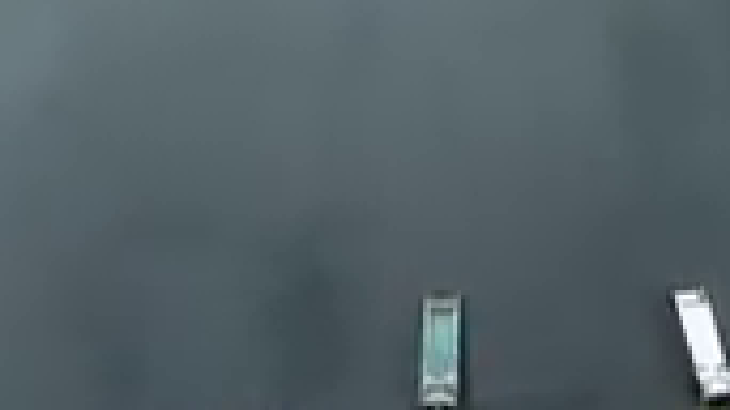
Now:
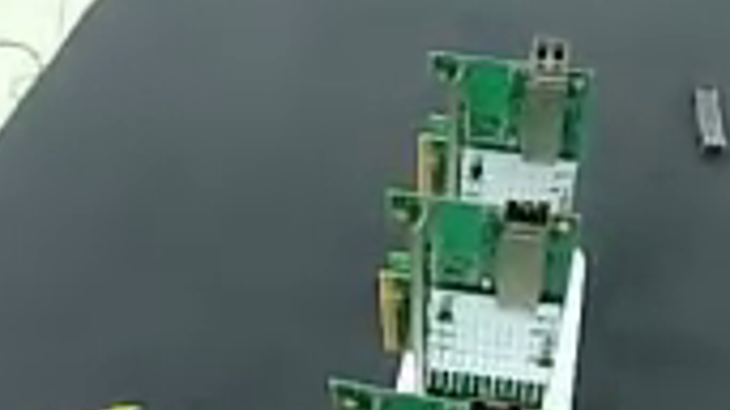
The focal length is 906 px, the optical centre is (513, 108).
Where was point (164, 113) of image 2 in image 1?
out of view
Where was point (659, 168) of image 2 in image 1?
out of view
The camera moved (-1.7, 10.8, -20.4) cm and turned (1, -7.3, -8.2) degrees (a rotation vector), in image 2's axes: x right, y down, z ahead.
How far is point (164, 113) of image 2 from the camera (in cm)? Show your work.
Match in image 1: out of view, so can't triangulate
Depth by eye ≈ 53.3 cm
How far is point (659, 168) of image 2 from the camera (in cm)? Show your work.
Match in image 1: out of view, so can't triangulate
Depth by eye ≈ 51.8 cm
